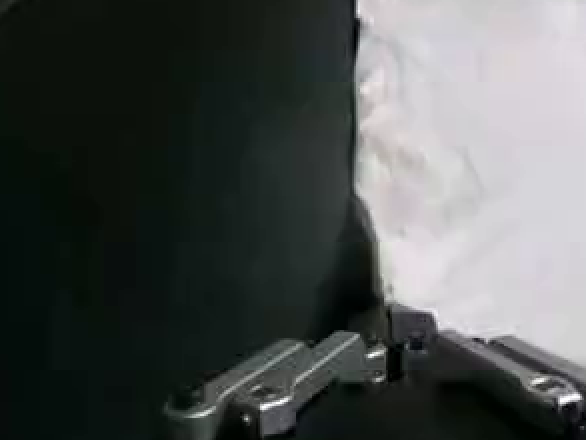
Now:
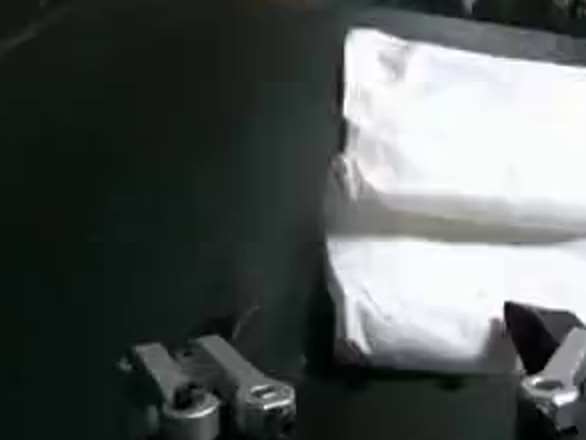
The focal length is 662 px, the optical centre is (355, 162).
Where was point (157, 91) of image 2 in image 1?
[184, 5]
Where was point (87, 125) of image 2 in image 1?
[131, 30]
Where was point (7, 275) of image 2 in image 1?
[87, 135]
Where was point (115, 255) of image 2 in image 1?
[162, 126]
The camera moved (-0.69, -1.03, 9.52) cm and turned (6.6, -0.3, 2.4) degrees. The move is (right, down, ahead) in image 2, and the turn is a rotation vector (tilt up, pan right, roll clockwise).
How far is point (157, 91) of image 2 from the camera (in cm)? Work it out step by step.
Same point in image 1: (184, 5)
Lens distortion: small
With the camera's turn undone = (184, 5) rotated by (-6.6, 0.3, -2.4) degrees = (186, 91)
Parallax in x = 186 - 157 = 29 px
Pixels from centre = 186 - 355 = -169 px
Depth = (focal length * move right - pixels from centre * move ahead) / parallax = (662 * (-0.69) - (-169) * 9.52) / 29 = (-456.78 - (-1608.88)) / 29 = 1152.1 / 29 = 39.7 cm
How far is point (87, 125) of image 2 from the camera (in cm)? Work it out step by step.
Same point in image 1: (131, 30)
Lens distortion: small
With the camera's turn undone = (131, 30) rotated by (-6.6, 0.3, -2.4) degrees = (135, 117)
Parallax in x = 135 - 87 = 48 px
Pixels from centre = 135 - 355 = -220 px
Depth = (focal length * move right - pixels from centre * move ahead) / parallax = (662 * (-0.69) - (-220) * 9.52) / 48 = (-456.78 - (-2094.4)) / 48 = 1637.62 / 48 = 34.1 cm
